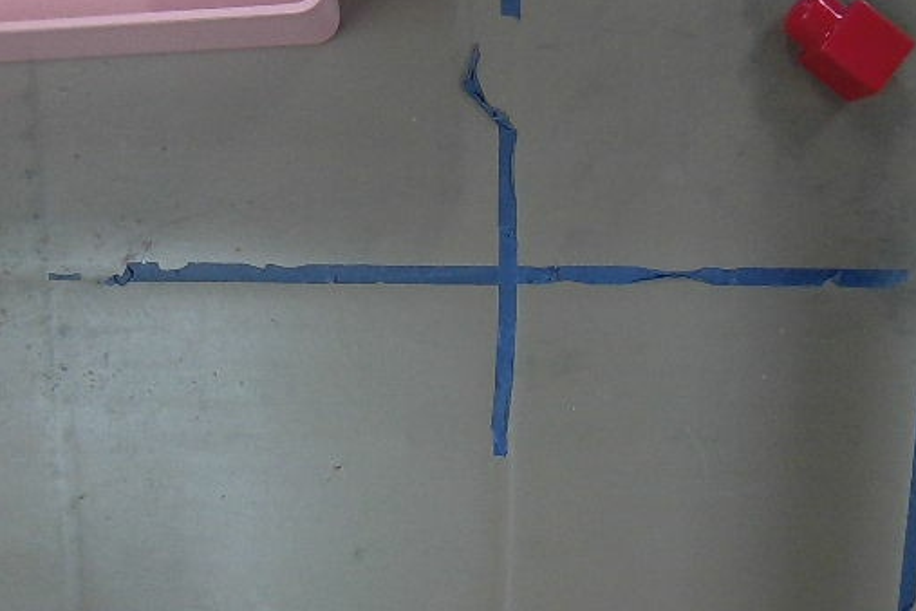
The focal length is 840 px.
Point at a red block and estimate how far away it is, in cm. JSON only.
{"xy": [853, 49], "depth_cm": 41.0}
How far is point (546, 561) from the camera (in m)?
0.483
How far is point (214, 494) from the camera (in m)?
0.474
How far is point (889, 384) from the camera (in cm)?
46.9
